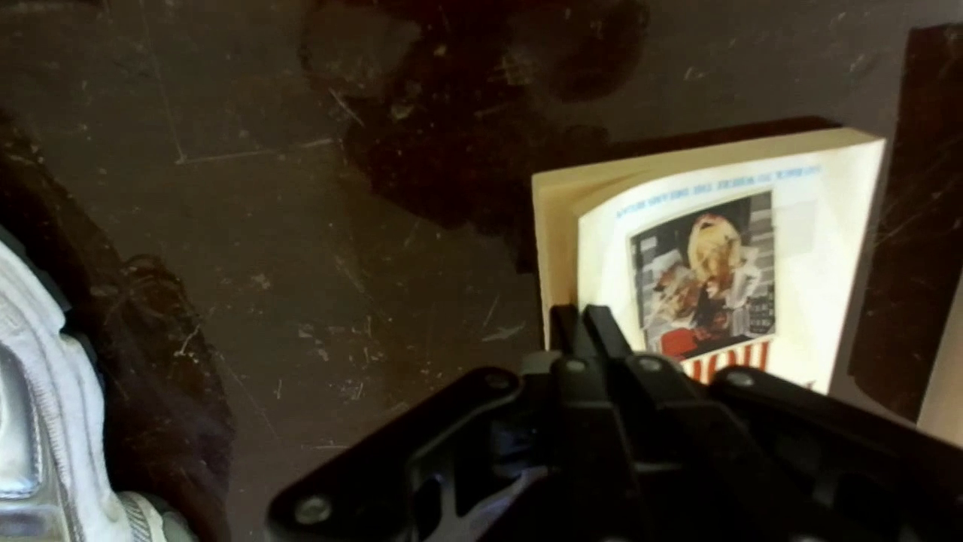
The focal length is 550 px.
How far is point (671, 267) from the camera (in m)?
0.164
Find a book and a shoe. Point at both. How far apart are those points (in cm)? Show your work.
Book: pixel (700, 238), depth ~ 16.2 cm
Shoe: pixel (62, 505), depth ~ 17.5 cm
Offset in the image plane ~ 21.4 cm
Depth offset = 17.5 - 16.2 = 1.3 cm
Total distance = sqrt(offset in the image plane**2 + depth offset**2) = sqrt(21.4**2 + 1.3**2) = 21.4 cm
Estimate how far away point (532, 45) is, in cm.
15.7
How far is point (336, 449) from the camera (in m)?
0.220
